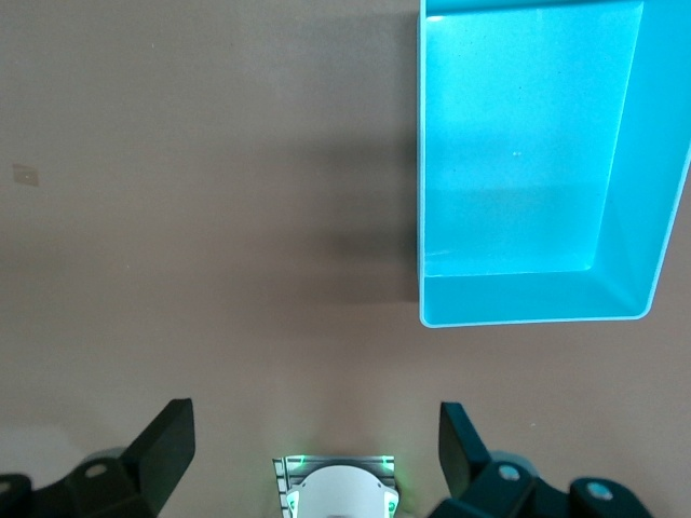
Looking at this photo, what's the depth of pixel (151, 365)? Measure in cm. -> 60.8 cm
Compare the depth of pixel (495, 65) and pixel (194, 239); which is closer to the camera? -> Pixel (495, 65)
Which is nearer to us in this shot, pixel (434, 21) or pixel (649, 401)? -> Pixel (434, 21)
